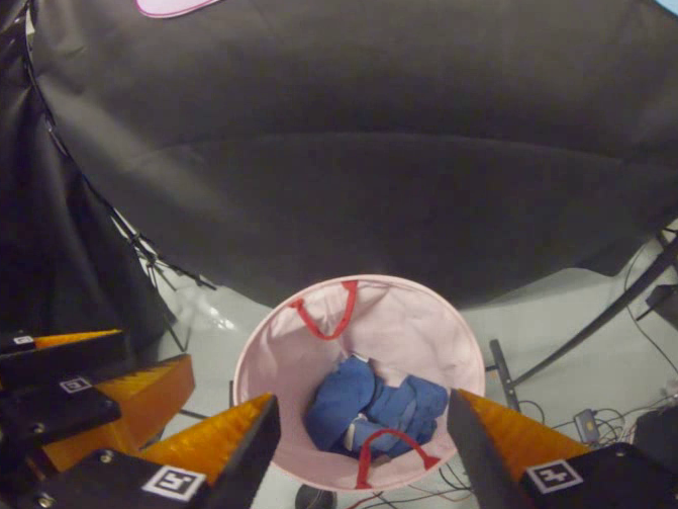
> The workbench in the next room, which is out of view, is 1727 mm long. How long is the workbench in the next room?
The workbench in the next room is 1727 mm long.
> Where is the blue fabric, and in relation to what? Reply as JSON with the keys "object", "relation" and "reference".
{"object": "blue fabric", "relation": "in", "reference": "pink basket"}
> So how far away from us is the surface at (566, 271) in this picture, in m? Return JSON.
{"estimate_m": 0.999}
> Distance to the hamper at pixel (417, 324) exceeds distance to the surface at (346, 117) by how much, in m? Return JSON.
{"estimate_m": 0.129}
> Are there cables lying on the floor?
Yes, there are.
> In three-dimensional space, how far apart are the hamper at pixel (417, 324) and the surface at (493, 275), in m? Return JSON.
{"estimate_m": 0.313}
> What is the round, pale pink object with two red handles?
It is a fabric laundry basket.
